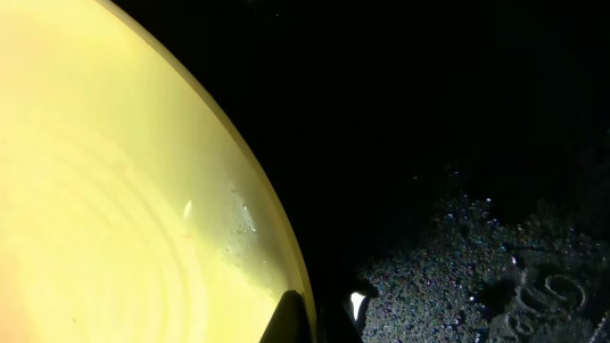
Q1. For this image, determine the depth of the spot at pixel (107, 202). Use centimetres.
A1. 10

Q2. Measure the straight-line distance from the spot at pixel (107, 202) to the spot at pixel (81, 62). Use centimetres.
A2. 4

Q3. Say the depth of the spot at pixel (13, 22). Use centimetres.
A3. 8

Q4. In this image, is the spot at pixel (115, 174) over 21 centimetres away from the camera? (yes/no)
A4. no

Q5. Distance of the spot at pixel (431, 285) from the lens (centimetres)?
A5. 9

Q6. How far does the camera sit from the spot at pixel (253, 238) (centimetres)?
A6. 9

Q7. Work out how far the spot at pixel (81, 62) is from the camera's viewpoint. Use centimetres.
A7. 9

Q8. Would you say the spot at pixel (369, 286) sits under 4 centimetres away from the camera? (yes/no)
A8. no

